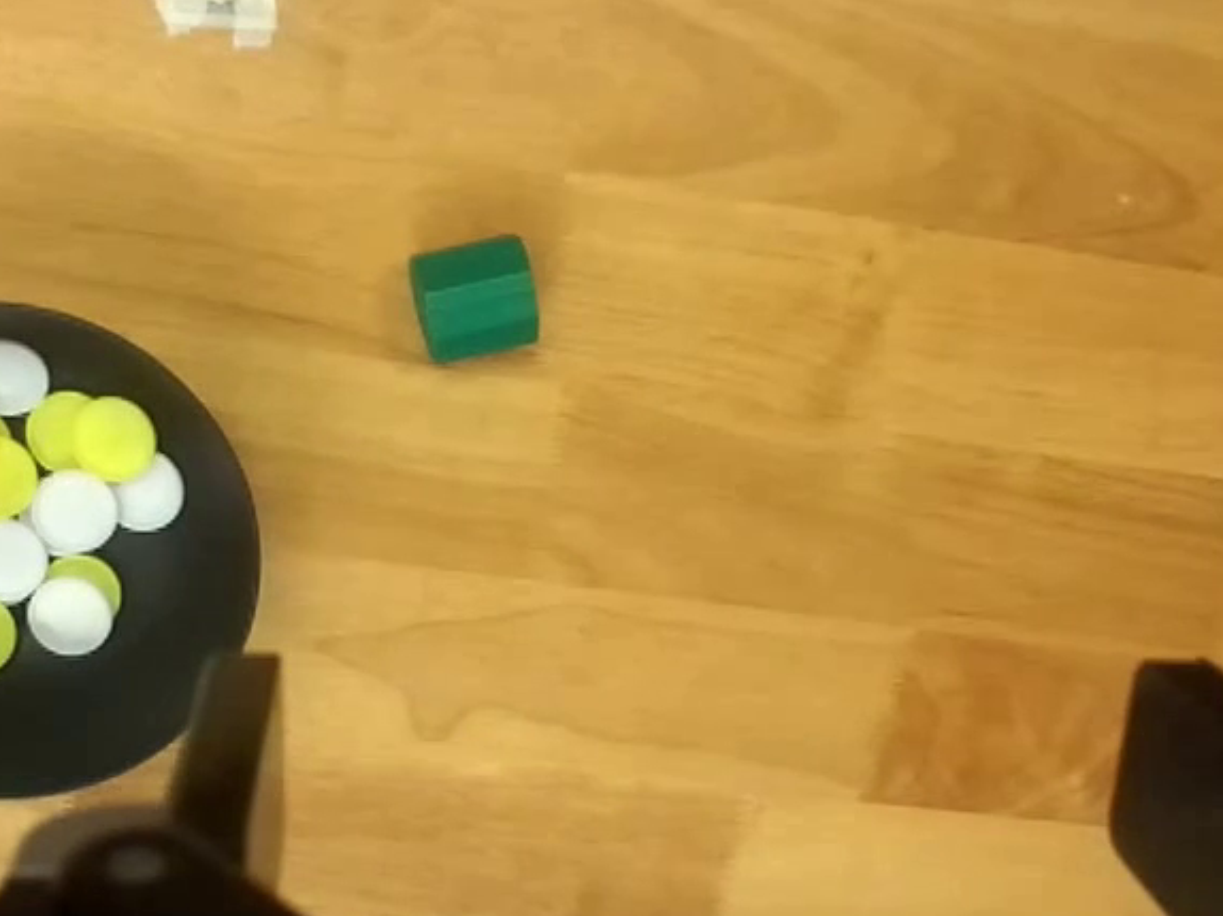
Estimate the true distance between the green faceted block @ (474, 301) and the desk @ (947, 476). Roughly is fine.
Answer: about 21 cm
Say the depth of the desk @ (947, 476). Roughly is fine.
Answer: about 60 cm
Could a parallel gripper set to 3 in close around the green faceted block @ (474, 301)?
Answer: yes
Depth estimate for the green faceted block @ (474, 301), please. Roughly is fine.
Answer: about 52 cm
